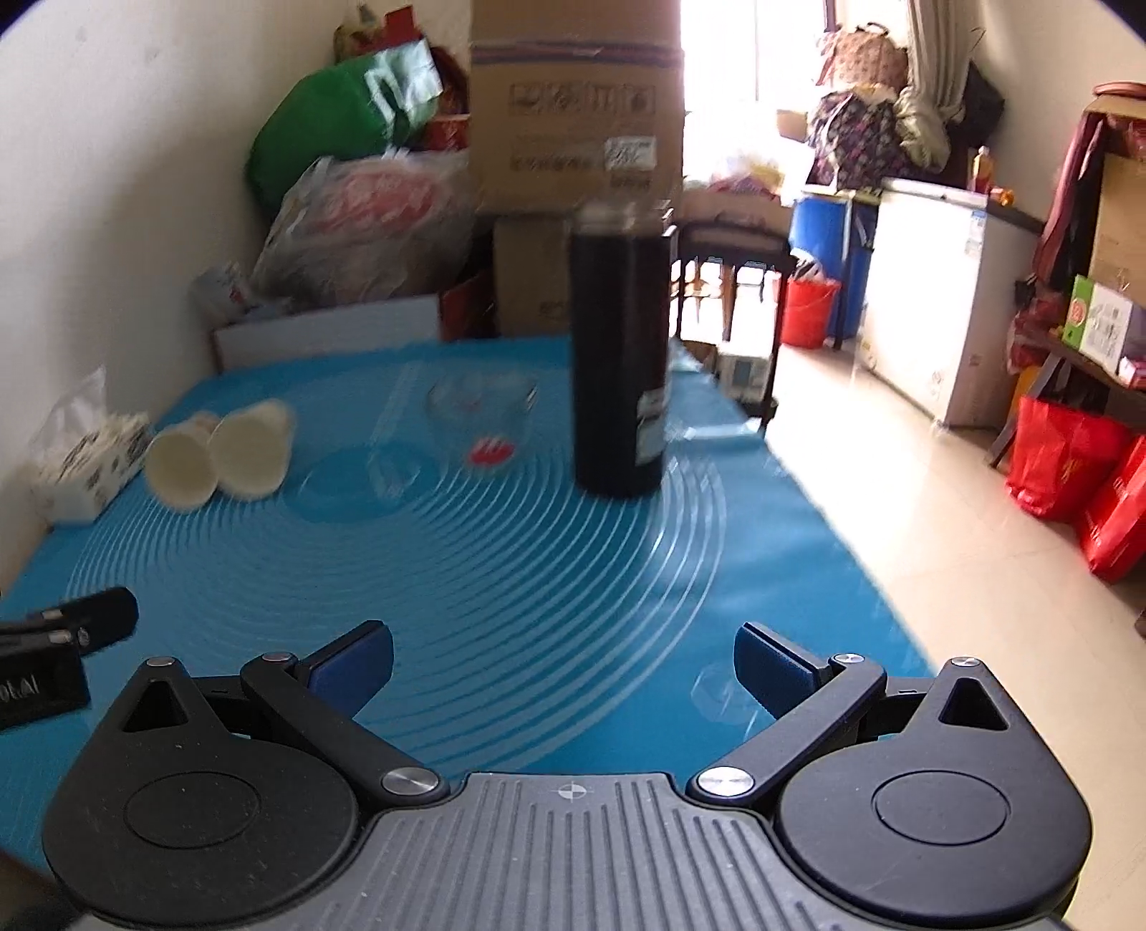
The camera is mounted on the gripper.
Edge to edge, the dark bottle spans 5.8cm.
